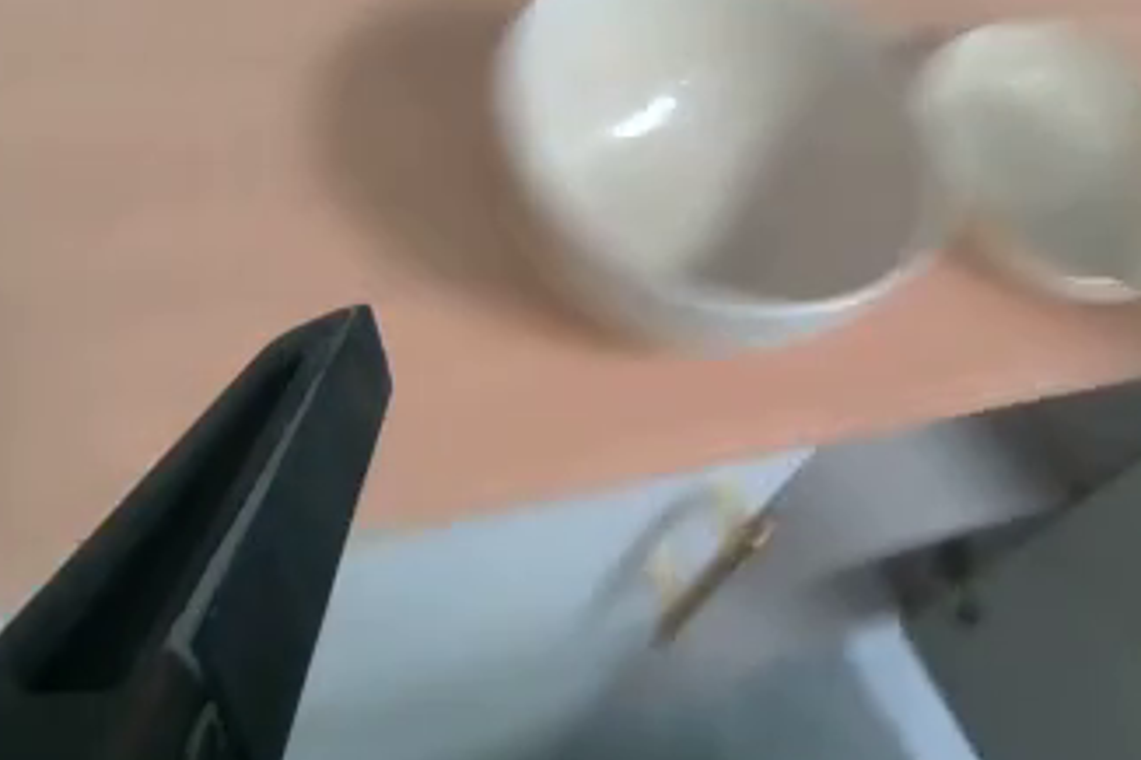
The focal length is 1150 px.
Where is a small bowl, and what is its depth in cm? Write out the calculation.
Position in the image: (1069, 159)
Endpoints: (1007, 22), (1138, 297)
Apparent span = √((1138 − 1007)² + (297 − 22)²) = 305 px
Actual span ≈ 13.3 cm
Distance from the camera = focal length × actual span ÷ apparent span = 1150 × 13.3 ÷ 305 = 50.1 cm
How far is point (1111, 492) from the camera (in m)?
0.901
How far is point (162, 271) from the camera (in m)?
0.343
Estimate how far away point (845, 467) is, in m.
0.777
